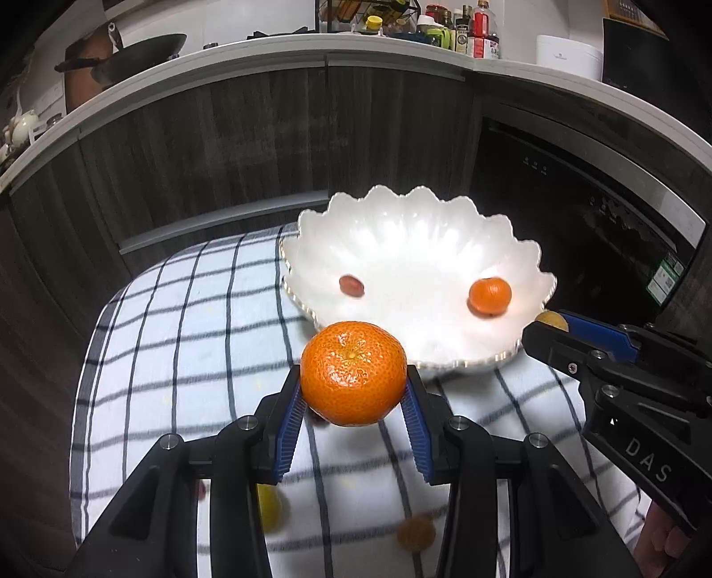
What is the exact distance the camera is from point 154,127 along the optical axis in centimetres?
37.2

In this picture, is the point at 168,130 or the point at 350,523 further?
the point at 168,130

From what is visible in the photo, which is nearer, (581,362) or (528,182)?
(581,362)

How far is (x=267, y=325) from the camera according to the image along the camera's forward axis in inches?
10.89

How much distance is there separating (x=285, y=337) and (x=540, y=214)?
582mm

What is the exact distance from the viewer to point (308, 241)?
0.30 m

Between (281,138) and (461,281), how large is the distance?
482 millimetres

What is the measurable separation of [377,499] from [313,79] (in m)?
0.68

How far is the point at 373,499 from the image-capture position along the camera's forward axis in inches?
6.33

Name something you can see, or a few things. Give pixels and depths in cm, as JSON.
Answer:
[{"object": "red date", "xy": [352, 285], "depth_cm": 29.1}, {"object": "large mandarin", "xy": [354, 374], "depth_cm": 9.4}, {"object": "white scalloped bowl", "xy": [401, 214], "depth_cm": 36.6}, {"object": "checked cloth", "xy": [178, 347], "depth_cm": 24.9}]

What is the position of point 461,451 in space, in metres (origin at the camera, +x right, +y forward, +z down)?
(0.031, 0.065, 0.043)

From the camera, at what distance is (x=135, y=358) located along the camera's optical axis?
9.13 inches

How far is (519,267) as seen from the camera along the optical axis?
278mm

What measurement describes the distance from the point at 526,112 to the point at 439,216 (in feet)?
1.31

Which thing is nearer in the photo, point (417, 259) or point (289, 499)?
point (289, 499)

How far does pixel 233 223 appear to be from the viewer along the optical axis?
60.7cm

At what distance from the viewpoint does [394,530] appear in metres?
0.14

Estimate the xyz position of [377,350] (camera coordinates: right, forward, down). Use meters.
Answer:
(0.009, 0.102, 0.018)
